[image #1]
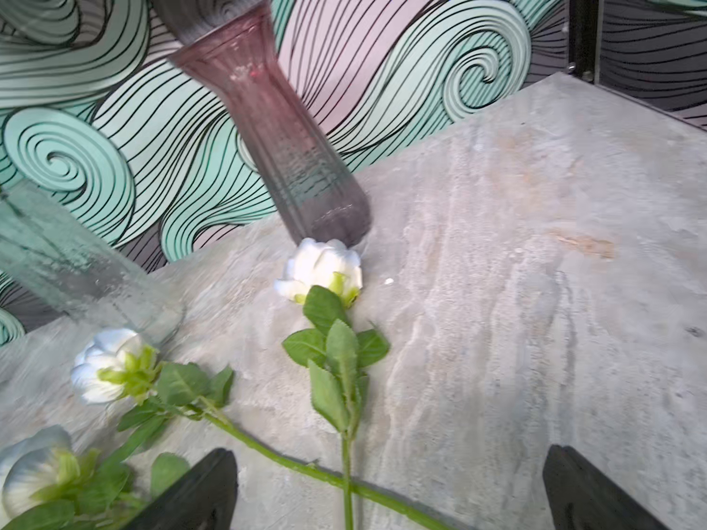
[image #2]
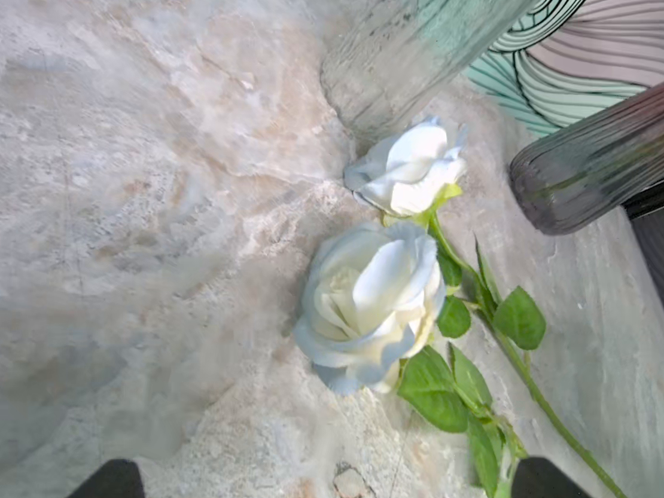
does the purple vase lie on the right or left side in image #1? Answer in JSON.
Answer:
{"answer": "left"}
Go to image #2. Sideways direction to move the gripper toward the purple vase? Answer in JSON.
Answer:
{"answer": "right"}
